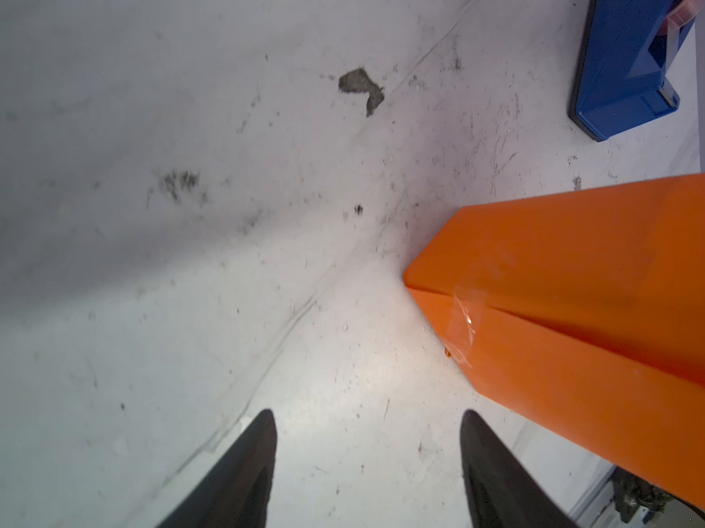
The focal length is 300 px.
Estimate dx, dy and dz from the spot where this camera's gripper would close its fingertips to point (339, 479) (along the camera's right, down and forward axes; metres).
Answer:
(-0.013, 0.085, 0.106)

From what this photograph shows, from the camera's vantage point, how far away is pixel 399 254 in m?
0.211

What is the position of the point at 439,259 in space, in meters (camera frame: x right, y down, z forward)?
(0.058, -0.003, 0.194)

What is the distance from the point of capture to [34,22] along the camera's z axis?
0.430ft

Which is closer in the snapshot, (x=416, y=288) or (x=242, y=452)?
(x=242, y=452)

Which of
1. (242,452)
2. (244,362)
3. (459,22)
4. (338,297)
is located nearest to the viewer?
(242,452)

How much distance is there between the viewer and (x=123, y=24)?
0.143 metres

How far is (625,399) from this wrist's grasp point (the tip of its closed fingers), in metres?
0.100

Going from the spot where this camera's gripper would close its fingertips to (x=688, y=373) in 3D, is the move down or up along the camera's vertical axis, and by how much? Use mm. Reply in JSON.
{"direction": "up", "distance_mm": 19}

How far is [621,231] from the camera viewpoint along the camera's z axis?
0.116 metres

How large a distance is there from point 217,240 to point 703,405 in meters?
0.201

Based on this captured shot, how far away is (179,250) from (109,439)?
89 mm

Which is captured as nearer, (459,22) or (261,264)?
(261,264)

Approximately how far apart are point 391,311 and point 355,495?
0.120m

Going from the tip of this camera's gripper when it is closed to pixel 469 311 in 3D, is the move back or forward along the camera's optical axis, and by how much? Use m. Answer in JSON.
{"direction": "forward", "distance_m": 0.066}

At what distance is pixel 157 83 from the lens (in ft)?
0.489

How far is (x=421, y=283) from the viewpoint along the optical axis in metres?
0.193

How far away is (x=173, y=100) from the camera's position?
0.152 m

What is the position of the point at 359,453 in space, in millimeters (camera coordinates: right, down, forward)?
(5, 122, 206)

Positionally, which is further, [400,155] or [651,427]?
[400,155]

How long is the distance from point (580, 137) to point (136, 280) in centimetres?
39.4

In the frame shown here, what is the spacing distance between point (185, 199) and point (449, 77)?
199 mm

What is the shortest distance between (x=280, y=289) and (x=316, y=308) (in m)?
0.025

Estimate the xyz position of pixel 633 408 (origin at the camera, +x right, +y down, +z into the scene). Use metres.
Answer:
(0.108, 0.052, 0.108)

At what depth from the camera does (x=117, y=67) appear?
0.468ft

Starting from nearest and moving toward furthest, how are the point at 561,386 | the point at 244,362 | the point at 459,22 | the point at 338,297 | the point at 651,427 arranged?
1. the point at 651,427
2. the point at 561,386
3. the point at 244,362
4. the point at 338,297
5. the point at 459,22

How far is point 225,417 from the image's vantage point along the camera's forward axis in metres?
0.170
